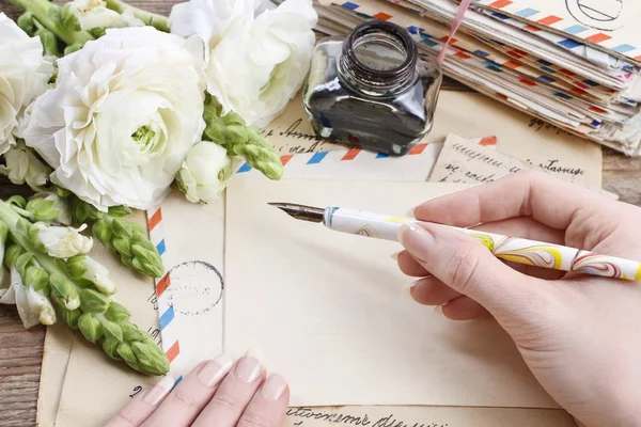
Query: Give me a length estimate for the aged yellowed paper seen at (x=353, y=309). Report lengths in centimeters. Tell me briefly.
Result: Approximately 16.0 cm.
Query: Can you estimate how wide the glass ink bottle seen at (x=372, y=89) actually is, in centimeters? Tell me briefly.
Result: About 5.8 cm, judging by the image.
Query: What is the direct line distance between the aged yellowed paper seen at (x=353, y=309) and the glass ink bottle seen at (x=372, y=89), in centimeters? Tell me briefly.
Result: Best guess: 9.5 cm.
